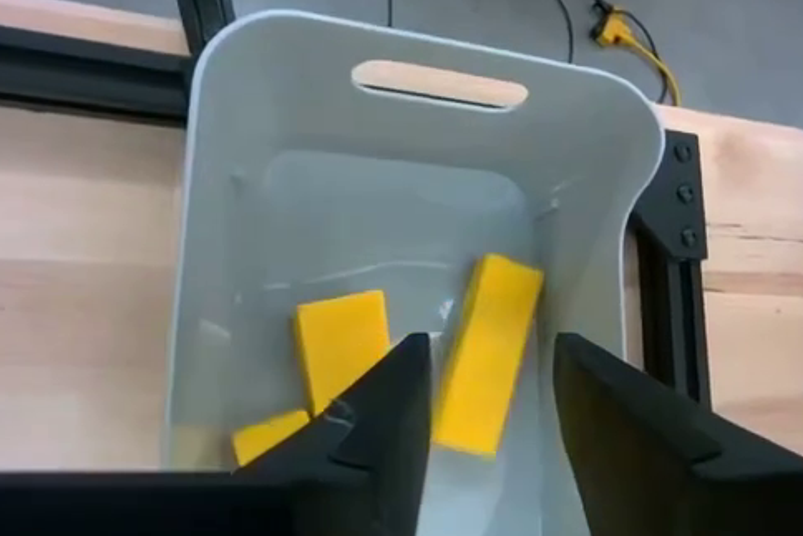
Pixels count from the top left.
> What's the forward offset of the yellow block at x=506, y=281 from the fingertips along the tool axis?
About 10.3 cm along the axis.
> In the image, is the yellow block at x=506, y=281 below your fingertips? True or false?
False.
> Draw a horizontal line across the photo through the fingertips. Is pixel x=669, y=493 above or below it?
In the photo, pixel x=669, y=493 is below the fingertips.
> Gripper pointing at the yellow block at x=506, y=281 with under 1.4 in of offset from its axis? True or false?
True
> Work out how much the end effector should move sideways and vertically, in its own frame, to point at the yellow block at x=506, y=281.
Shift 1.0 cm right and 2.3 cm down.
